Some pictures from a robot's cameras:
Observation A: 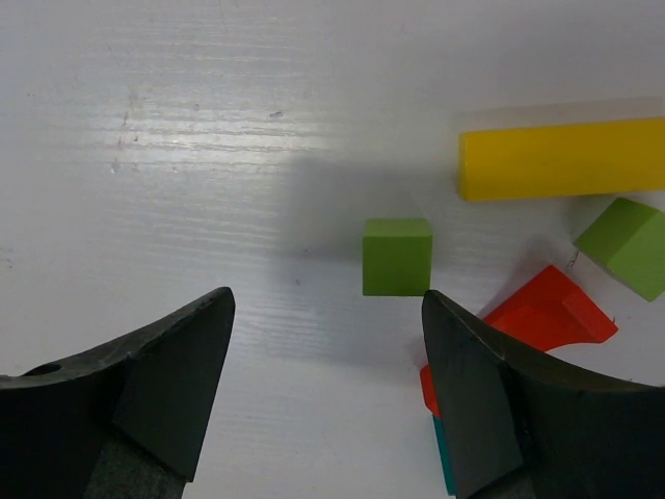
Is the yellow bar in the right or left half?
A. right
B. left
A.
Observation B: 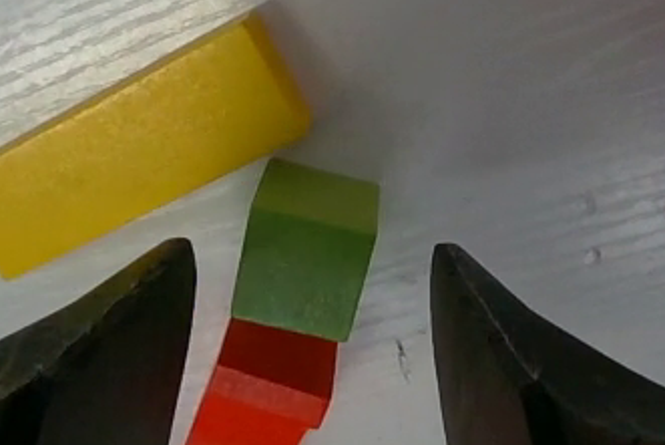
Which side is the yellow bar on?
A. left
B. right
A.
